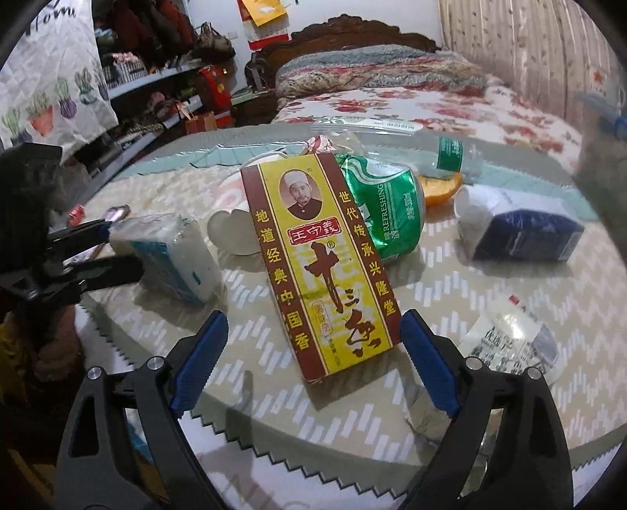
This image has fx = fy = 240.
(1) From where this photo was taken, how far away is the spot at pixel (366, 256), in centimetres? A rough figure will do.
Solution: Roughly 12 cm from the viewpoint.
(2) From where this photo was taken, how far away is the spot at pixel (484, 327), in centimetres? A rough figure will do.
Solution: Roughly 13 cm from the viewpoint.
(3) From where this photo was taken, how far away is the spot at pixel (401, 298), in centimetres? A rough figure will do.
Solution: Roughly 16 cm from the viewpoint.
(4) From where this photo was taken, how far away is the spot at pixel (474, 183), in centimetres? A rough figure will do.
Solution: Roughly 24 cm from the viewpoint.
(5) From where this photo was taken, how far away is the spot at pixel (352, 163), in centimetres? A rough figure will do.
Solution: Roughly 17 cm from the viewpoint.
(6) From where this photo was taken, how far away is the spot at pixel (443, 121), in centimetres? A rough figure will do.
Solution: Roughly 61 cm from the viewpoint.
